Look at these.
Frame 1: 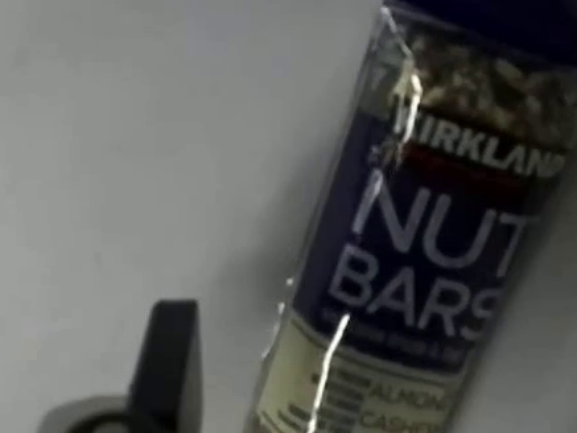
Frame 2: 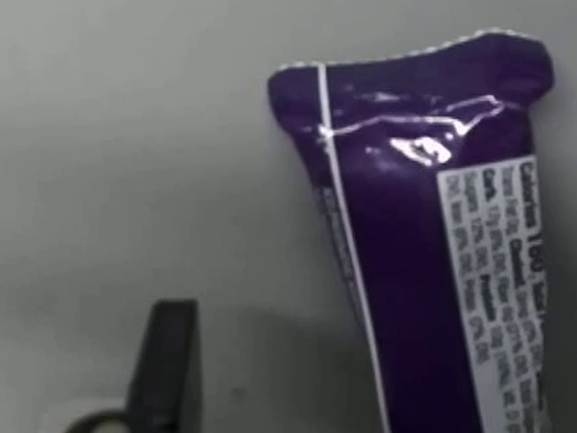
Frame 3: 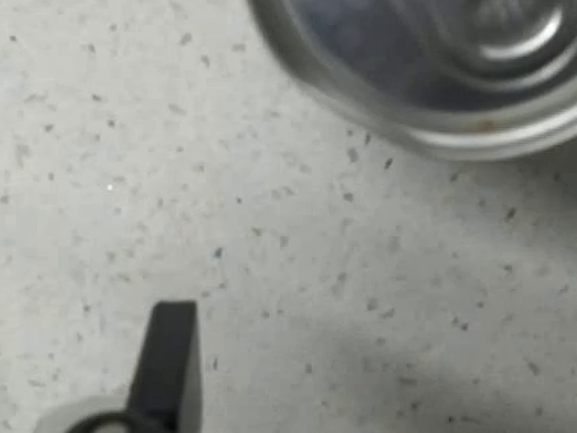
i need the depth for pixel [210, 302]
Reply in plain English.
The depth is 23.6 cm.

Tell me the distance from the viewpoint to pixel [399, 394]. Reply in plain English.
Somewhere near 23.7 cm.

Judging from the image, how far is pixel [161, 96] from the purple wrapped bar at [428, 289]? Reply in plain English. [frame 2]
Estimated: 6.0 cm.

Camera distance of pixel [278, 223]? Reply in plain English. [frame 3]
Pixel [278, 223] sits about 22.9 cm away.

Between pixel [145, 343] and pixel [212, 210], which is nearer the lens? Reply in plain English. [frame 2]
Pixel [145, 343], it seems.

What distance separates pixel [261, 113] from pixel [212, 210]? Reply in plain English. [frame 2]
About 2.1 cm.

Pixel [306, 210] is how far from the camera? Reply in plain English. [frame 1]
That's 18.0 cm.

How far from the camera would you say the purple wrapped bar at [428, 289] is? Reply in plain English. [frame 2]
Roughly 16.8 cm.

